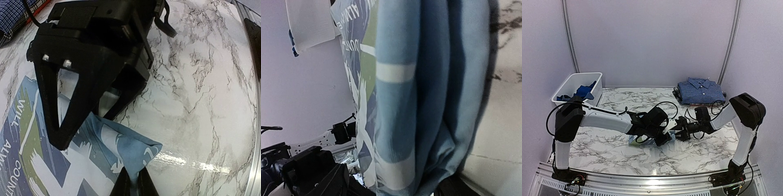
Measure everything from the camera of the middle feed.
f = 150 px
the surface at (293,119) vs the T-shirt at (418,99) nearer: T-shirt at (418,99)
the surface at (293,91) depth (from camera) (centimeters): 68.8
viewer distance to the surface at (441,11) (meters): 0.041
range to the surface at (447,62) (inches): 1.9
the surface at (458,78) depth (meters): 0.050
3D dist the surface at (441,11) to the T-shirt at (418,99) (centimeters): 3.1
